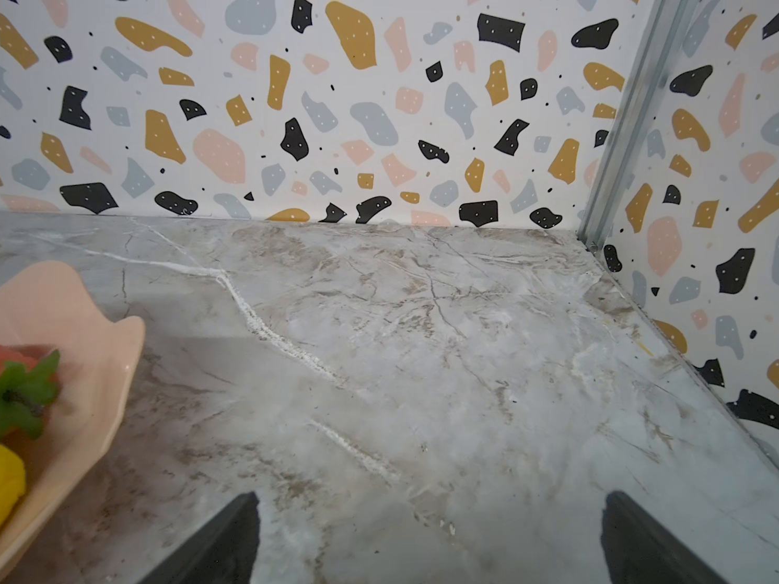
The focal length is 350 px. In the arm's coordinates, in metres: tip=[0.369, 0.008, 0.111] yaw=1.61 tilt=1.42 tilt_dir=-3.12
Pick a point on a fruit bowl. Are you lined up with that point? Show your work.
Fruit bowl: at (40, 314)
Where the gripper would land if lowered straight down: below the picture
Error right in the picture ≈ -0.223 m
Error up in the picture ≈ 0.119 m
Picture right, in the arm's axes = (cos(yaw), sin(yaw)) = (cos(1.61), sin(1.61)) = (-0.039, 0.999)
Picture up, in the arm's axes = (-sin(yaw), cos(yaw)) = (-0.999, -0.039)
Move = error right × picture right + error up × picture up = -0.223 × (-0.039, 0.999) + 0.119 × (-0.999, -0.039) = (-0.110, -0.227) m
New position = tip + move = (0.369, 0.008) + (-0.110, -0.227) = (0.259, -0.219) m
Distance to move = √((-0.110)² + (-0.227)²) = 0.252 m
Lined up (within 0.02 m)? 0.252 ≥ 0.02, so no
